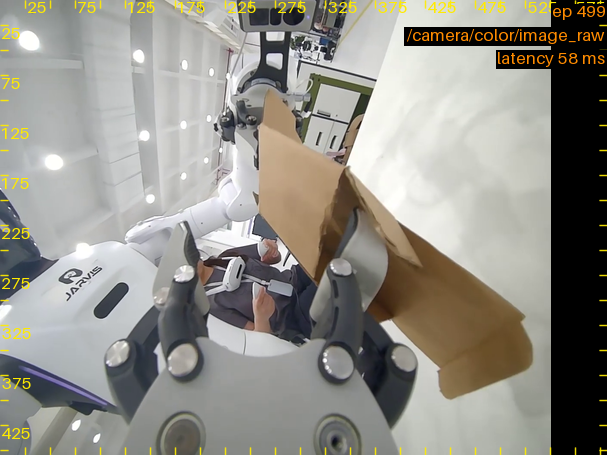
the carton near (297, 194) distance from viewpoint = 12.2 centimetres
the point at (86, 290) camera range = 31.7 centimetres
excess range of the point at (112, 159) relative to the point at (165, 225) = 342.0 centimetres
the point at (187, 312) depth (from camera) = 7.1 centimetres
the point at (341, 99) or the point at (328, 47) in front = the point at (341, 99)
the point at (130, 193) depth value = 458.0 centimetres
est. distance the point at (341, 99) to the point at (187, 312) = 111.0 centimetres
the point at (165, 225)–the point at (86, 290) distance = 25.6 centimetres
